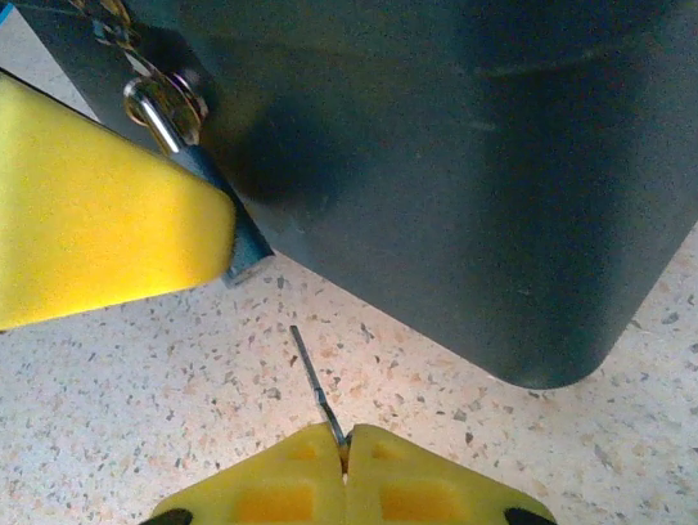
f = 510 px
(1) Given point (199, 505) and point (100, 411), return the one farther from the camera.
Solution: point (100, 411)
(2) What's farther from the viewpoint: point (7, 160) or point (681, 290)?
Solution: point (681, 290)
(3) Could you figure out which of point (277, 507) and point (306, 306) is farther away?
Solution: point (306, 306)
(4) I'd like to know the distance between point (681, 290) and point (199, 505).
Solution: 4.4 inches
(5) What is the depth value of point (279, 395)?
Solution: 6.1 inches
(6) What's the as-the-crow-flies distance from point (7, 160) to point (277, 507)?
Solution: 2.4 inches
